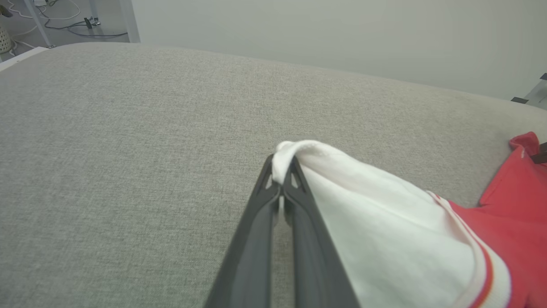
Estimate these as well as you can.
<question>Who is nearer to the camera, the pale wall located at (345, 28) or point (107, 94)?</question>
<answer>point (107, 94)</answer>
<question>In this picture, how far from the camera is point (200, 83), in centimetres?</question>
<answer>25.6</answer>
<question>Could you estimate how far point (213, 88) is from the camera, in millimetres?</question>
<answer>253</answer>
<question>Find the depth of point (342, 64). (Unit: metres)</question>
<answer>0.583</answer>
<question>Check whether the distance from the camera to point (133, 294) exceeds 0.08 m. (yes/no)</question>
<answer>yes</answer>
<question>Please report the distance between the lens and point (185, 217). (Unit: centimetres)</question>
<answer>15.0</answer>
